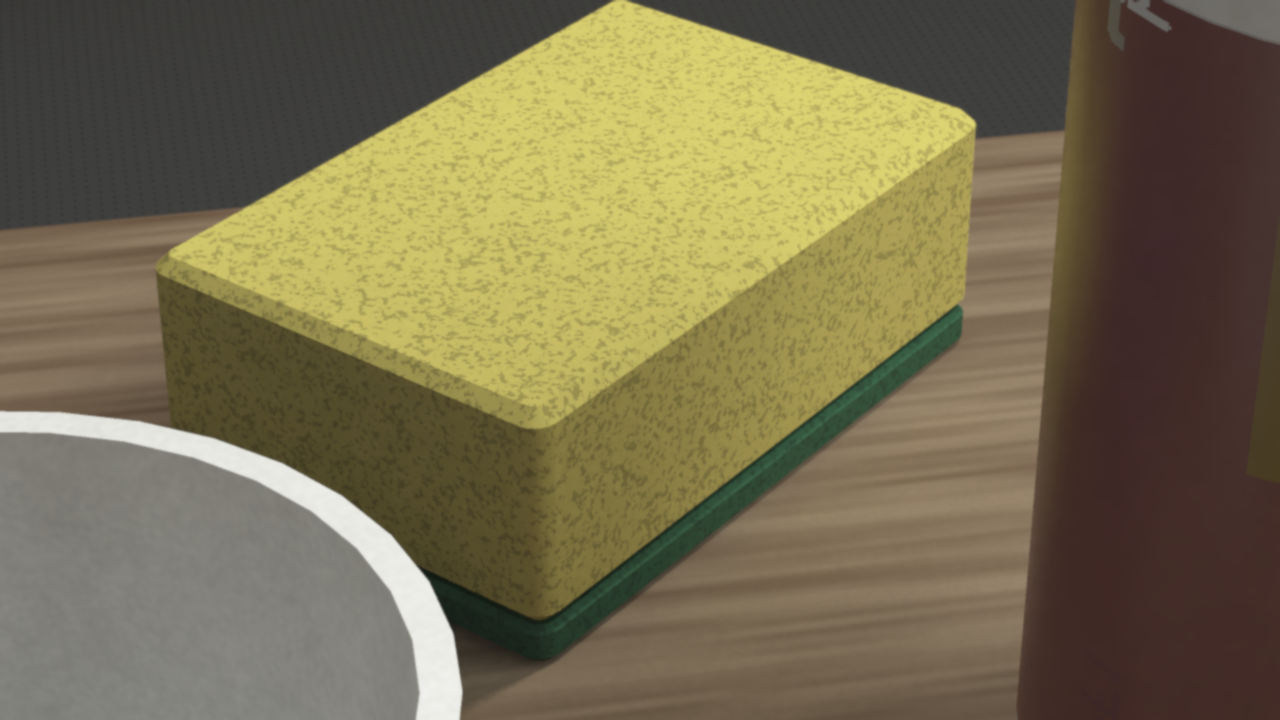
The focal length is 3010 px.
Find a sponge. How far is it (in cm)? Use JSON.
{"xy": [580, 307], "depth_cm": 40.1}
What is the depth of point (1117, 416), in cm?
32.0
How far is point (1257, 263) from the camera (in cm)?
29.8
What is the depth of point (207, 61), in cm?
211.0
